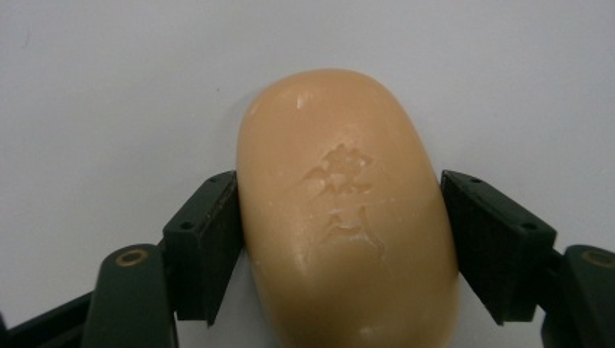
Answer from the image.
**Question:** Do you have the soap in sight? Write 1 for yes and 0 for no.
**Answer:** 1

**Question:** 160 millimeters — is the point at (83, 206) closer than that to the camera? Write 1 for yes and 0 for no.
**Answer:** 1

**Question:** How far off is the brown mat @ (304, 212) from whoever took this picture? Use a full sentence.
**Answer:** I don't see a brown mat.

